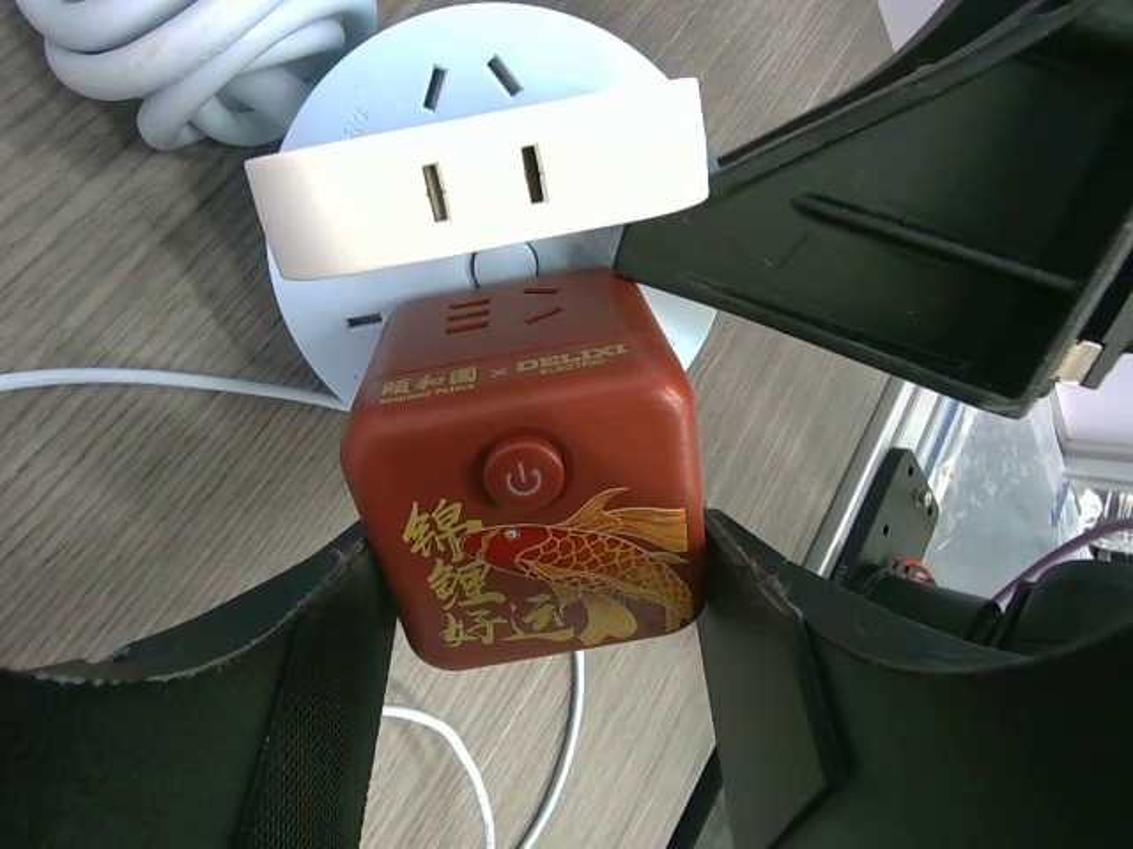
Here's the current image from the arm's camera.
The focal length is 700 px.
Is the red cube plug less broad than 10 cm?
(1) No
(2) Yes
(2) Yes
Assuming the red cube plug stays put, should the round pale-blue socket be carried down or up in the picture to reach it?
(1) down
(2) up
(1) down
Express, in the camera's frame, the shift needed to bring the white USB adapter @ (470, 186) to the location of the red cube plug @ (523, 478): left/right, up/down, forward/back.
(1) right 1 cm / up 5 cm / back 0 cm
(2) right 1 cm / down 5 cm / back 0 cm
(2) right 1 cm / down 5 cm / back 0 cm
